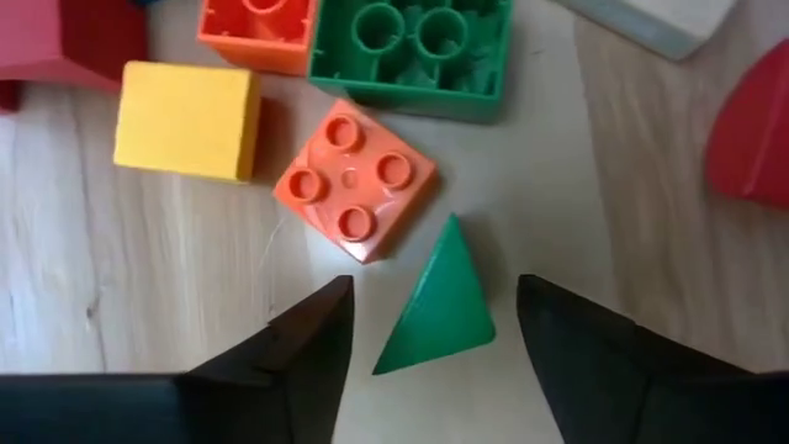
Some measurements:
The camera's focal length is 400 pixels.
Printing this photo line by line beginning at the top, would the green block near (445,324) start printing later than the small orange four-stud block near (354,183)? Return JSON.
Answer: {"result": "yes"}
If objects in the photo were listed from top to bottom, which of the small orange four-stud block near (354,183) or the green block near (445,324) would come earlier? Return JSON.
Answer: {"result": "the small orange four-stud block"}
